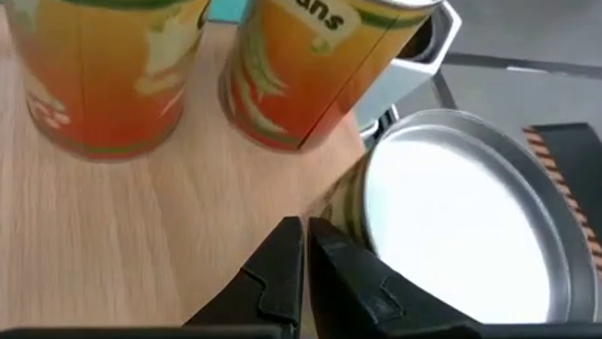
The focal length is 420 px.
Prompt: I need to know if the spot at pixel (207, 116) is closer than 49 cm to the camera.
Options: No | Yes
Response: Yes

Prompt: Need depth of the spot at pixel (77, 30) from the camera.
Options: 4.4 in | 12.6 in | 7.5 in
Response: 4.4 in

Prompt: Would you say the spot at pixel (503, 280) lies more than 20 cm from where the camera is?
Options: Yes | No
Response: No

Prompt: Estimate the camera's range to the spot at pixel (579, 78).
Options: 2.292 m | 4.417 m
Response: 2.292 m

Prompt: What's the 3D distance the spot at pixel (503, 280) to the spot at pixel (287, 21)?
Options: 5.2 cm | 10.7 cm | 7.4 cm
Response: 10.7 cm

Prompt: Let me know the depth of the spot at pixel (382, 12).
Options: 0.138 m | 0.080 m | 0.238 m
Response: 0.138 m

